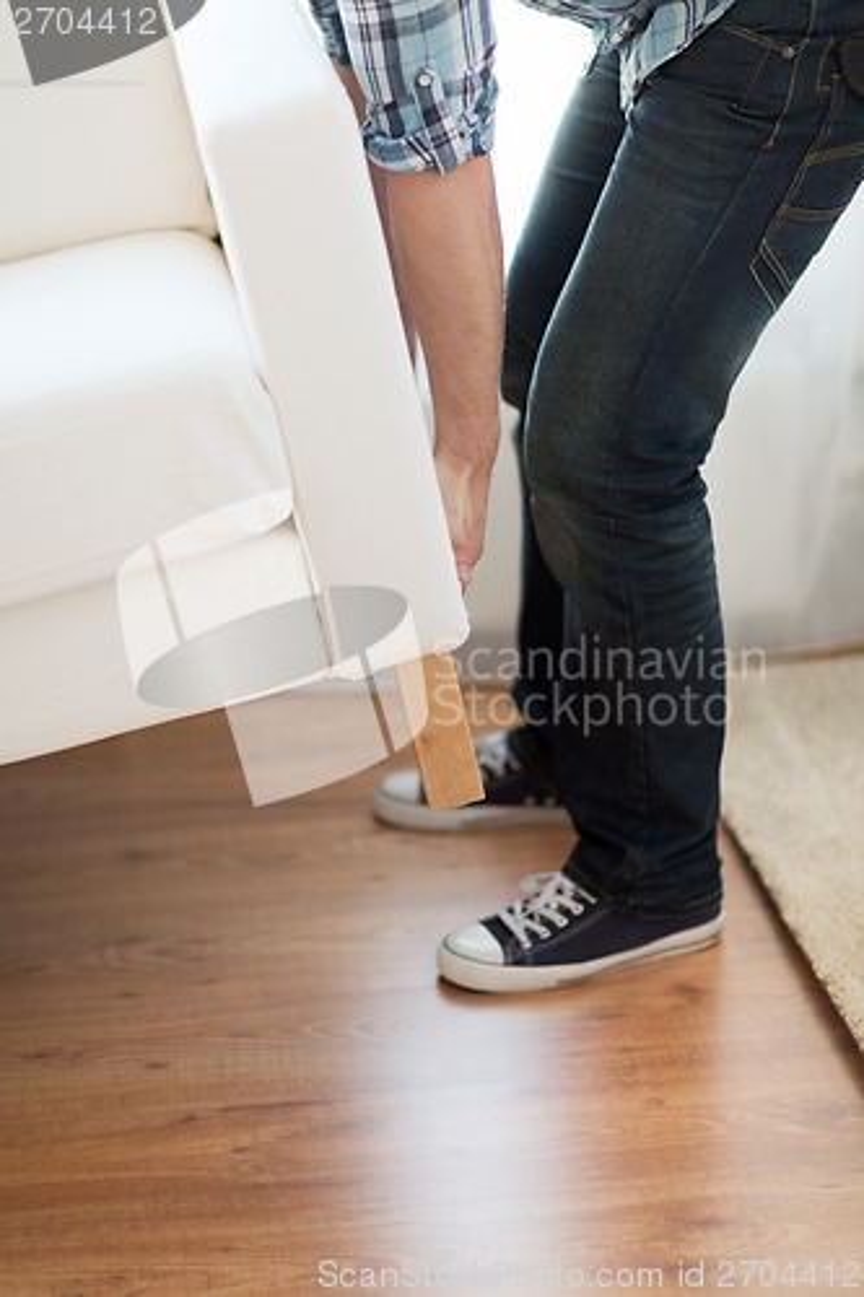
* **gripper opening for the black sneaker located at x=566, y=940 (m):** 0.11
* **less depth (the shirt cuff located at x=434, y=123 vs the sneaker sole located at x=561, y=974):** shirt cuff
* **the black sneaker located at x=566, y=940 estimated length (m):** 0.29
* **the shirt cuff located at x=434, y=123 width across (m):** 0.12
